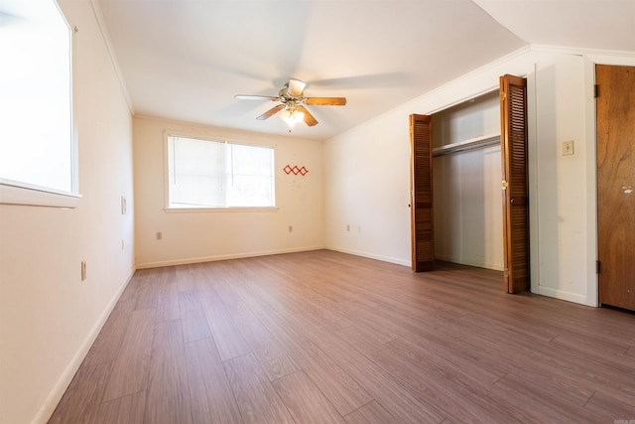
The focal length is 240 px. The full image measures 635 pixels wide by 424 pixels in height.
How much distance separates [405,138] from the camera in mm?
3428

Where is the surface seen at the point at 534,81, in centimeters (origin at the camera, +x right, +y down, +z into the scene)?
(196, -118, 219)

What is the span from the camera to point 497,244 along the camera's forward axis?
3039 mm

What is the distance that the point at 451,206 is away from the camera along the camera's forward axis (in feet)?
11.7

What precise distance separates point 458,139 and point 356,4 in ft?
7.96

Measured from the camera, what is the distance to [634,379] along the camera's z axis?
1089 millimetres

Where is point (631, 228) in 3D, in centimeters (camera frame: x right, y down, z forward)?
(226, 12, 174)

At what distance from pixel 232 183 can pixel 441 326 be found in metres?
3.78

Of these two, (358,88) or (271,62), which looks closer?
(271,62)

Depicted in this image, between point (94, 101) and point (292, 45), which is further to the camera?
point (292, 45)

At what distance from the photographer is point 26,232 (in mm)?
883

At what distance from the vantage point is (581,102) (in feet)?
6.34

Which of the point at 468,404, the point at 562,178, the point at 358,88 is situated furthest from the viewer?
the point at 358,88

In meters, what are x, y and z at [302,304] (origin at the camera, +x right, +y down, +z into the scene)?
(-0.13, 0.79, 2.08)

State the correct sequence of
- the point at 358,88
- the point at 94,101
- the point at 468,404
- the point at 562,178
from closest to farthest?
the point at 468,404, the point at 94,101, the point at 562,178, the point at 358,88

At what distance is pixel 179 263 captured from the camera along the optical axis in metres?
3.77

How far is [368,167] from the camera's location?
160 inches

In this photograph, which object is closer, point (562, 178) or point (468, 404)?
point (468, 404)

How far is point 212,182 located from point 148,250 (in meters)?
1.41

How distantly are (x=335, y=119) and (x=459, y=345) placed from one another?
3.38m

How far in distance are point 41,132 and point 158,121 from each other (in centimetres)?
310

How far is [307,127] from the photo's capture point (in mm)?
4199

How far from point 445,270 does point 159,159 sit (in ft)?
14.5
